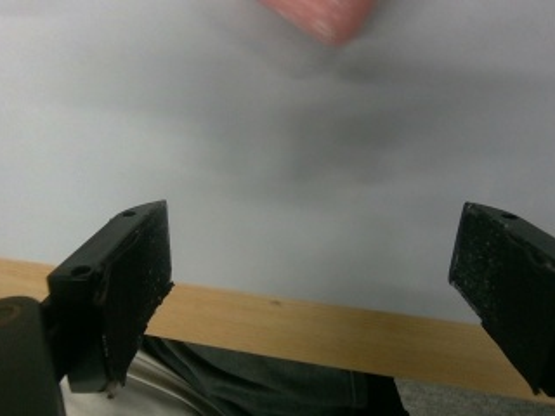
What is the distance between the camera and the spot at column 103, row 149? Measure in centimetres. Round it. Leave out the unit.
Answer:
16
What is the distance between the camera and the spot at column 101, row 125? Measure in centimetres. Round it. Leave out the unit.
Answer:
15
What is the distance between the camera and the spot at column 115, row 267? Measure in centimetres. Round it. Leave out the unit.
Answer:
7
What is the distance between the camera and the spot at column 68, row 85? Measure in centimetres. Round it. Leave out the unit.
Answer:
15
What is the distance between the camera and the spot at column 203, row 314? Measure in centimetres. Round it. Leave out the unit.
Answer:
18
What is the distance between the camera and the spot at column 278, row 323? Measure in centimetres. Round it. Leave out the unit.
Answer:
17
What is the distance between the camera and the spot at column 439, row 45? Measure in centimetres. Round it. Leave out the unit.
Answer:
13
